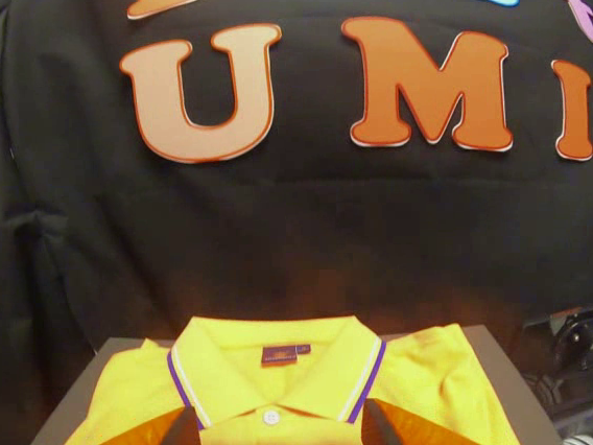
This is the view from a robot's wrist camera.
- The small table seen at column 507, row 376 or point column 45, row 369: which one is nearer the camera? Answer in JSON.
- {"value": "small table seen at column 507, row 376"}
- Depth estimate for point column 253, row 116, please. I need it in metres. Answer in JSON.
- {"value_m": 0.637}
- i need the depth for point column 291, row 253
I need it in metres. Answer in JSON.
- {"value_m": 0.725}
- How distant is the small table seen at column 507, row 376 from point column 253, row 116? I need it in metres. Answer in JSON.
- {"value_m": 0.632}
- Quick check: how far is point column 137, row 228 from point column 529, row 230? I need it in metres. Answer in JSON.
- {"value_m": 0.968}
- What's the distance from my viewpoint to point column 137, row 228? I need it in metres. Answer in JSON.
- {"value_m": 0.724}
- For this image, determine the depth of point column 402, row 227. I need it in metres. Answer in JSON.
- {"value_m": 0.706}
